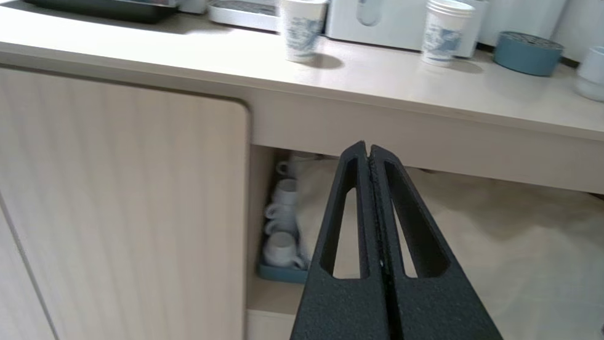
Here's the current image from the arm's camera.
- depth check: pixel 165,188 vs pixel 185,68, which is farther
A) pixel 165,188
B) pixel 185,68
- A
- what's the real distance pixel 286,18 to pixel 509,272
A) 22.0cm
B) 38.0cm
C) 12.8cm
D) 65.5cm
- D
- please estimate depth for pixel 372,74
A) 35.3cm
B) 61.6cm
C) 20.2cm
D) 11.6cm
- B
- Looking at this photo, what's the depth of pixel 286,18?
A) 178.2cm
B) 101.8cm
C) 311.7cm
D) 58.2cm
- D
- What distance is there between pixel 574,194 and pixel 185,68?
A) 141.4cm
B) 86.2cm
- B
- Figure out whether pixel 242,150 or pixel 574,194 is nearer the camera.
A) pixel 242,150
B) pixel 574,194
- A
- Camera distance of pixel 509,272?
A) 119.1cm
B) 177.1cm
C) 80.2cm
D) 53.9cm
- C
